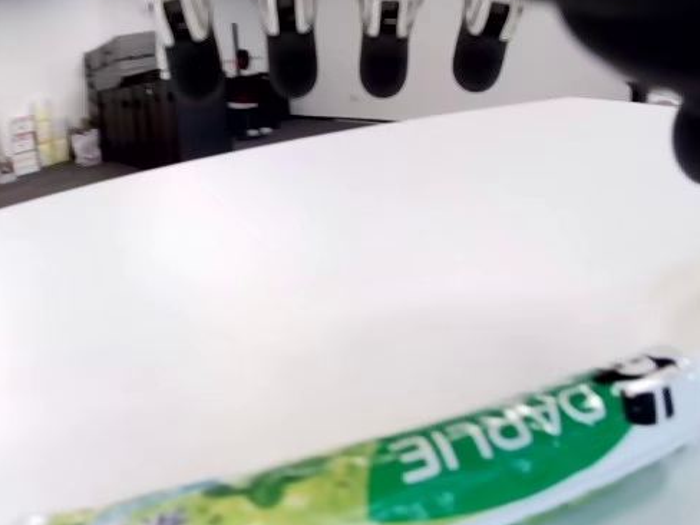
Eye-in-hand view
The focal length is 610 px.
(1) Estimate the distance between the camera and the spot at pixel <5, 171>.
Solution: 4.58 m from the camera.
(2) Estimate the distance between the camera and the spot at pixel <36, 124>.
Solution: 4.64 m from the camera.
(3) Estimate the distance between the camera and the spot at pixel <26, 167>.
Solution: 4.70 m from the camera.
